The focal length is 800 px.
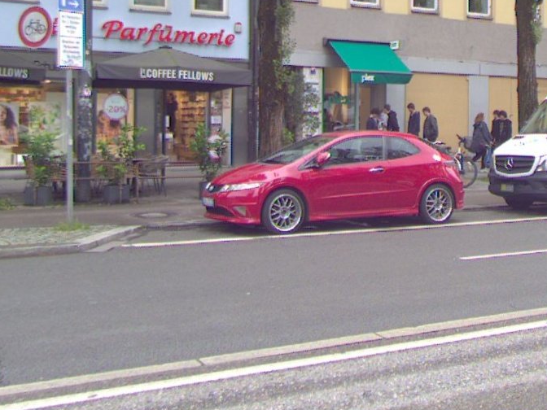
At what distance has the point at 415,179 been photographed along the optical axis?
12356mm

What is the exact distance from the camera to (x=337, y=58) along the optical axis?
24.1m

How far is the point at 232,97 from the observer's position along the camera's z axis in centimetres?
2300

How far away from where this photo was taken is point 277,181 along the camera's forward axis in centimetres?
1182

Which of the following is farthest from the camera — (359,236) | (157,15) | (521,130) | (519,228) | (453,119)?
(453,119)

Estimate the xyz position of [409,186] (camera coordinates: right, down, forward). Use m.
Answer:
(2.13, -0.26, 12.36)

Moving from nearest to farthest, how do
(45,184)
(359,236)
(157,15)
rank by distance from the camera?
(359,236), (45,184), (157,15)

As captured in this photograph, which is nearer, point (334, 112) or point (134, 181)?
point (134, 181)

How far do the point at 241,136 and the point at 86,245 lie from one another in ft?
43.9

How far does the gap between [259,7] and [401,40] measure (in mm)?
9455

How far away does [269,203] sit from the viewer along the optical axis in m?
11.5

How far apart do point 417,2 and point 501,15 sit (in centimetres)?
340

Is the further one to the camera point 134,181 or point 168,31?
point 168,31

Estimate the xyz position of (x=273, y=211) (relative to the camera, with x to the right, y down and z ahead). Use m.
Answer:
(0.02, 0.08, 11.47)

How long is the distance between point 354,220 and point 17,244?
4.91m

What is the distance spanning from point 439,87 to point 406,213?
44.1 ft

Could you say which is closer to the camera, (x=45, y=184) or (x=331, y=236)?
(x=331, y=236)

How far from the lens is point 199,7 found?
22.5 m

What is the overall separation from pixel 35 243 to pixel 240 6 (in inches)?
561

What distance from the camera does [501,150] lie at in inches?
558

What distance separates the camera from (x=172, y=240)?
1033 centimetres

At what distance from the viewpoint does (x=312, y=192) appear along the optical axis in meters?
11.8

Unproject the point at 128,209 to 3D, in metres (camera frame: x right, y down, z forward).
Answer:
(-2.36, 0.05, 13.73)
